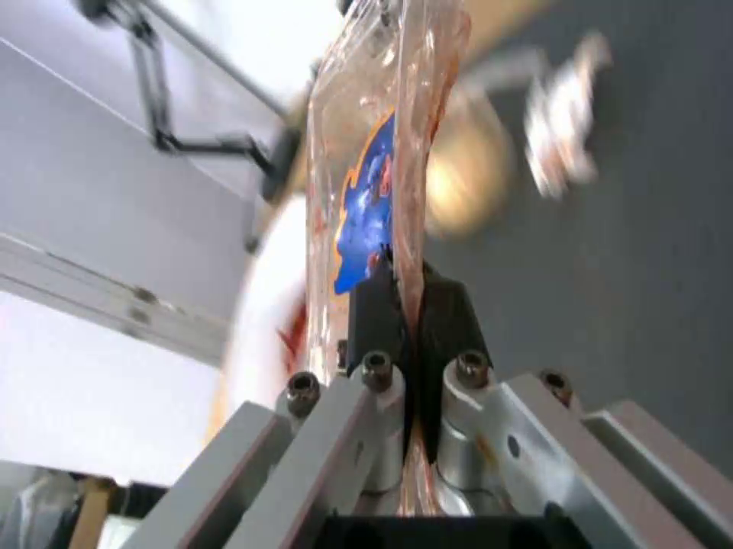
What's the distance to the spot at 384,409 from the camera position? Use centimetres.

Roughly 8.5 centimetres.

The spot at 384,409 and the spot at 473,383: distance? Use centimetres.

Estimated: 2.2 centimetres.

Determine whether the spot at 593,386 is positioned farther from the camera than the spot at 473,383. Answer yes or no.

yes

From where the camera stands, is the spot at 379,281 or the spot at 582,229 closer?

The spot at 379,281, I think.

